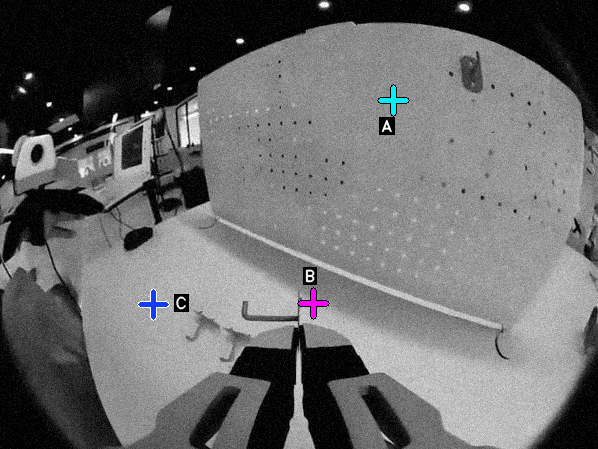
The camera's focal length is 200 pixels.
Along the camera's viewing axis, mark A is 17.6 centimetres out.
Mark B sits 27.2 centimetres from the camera.
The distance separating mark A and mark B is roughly 28.1 centimetres.
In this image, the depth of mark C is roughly 25.1 centimetres.
